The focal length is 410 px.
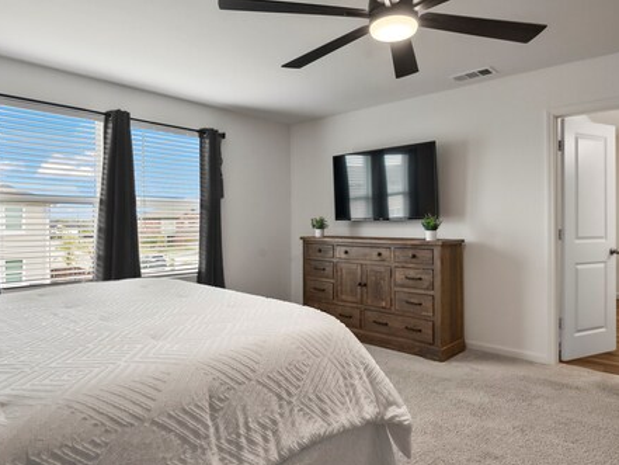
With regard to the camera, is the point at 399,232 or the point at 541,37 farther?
the point at 399,232

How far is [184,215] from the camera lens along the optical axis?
4282 millimetres

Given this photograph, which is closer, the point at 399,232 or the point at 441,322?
the point at 441,322

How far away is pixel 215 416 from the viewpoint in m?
1.12

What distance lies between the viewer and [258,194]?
4.88m

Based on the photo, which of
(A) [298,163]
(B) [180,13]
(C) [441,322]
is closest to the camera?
(B) [180,13]

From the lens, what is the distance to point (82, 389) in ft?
3.21

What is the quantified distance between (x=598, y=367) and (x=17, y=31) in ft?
16.0

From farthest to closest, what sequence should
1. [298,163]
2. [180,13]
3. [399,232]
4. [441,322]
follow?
[298,163] > [399,232] > [441,322] > [180,13]

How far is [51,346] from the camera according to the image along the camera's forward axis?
1.28m

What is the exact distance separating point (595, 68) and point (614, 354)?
245 cm

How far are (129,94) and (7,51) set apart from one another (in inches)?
37.9

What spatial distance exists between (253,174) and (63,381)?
395cm

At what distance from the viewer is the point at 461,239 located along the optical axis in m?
3.71

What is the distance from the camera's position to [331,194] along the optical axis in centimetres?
479

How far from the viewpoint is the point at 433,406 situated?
2.55m

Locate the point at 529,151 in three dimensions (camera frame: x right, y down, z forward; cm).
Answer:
(184, -68, 338)

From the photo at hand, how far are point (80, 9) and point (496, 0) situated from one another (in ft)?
7.69

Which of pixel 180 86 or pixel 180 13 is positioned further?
pixel 180 86

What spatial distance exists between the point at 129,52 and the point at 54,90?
84cm

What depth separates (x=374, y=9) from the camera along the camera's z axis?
1798 millimetres

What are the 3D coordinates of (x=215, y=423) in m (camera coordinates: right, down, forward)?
(-0.26, 0.52, 1.12)

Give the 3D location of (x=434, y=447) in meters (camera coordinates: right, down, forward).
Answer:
(0.65, 1.11, 2.07)
